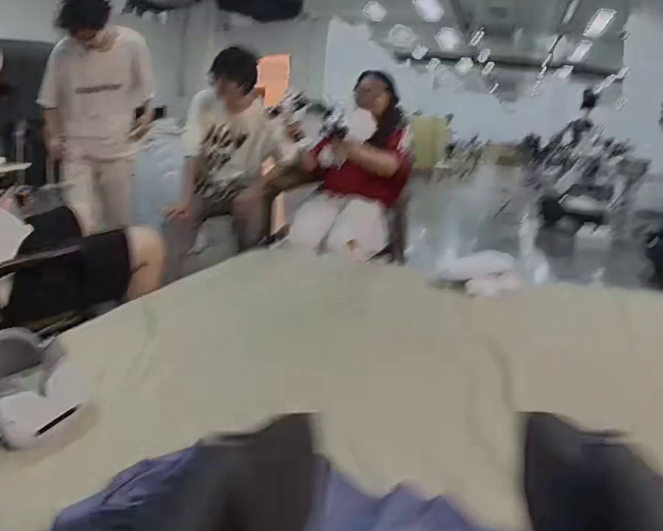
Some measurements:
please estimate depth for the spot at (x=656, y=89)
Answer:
424 cm.
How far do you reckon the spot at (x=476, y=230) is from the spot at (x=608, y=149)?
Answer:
166 cm.
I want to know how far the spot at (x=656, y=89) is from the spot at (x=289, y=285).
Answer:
615 cm.
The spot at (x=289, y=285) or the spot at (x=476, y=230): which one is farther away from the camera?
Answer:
The spot at (x=476, y=230).
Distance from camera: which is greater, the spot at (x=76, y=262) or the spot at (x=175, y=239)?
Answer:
The spot at (x=175, y=239).
